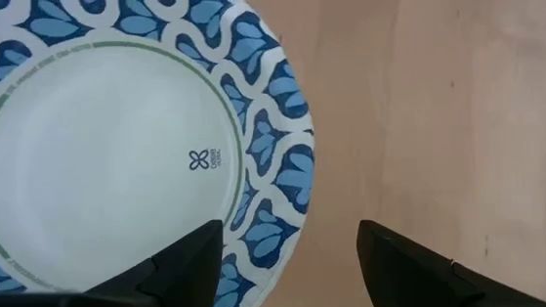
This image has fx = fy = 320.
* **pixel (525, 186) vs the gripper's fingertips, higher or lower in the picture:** higher
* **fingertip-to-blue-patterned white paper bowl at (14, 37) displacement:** 132 millimeters left, 68 millimeters up and 69 millimeters forward
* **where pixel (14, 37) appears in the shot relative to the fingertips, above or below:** above
